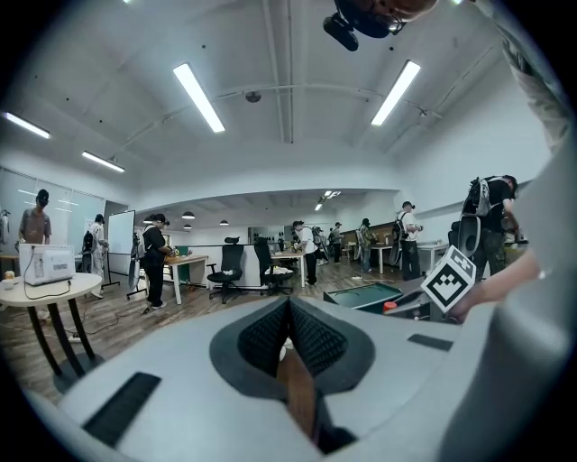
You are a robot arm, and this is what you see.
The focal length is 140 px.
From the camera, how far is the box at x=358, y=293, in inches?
16.5 in from the camera.

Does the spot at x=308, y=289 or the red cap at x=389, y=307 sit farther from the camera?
I'd go with the spot at x=308, y=289.

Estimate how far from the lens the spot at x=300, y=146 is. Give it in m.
2.937 m.

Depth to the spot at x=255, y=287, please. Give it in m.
Close to 2.676 m.

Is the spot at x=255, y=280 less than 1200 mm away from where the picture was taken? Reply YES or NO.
NO

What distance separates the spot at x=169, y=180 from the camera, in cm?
Roughly 306.4 cm.

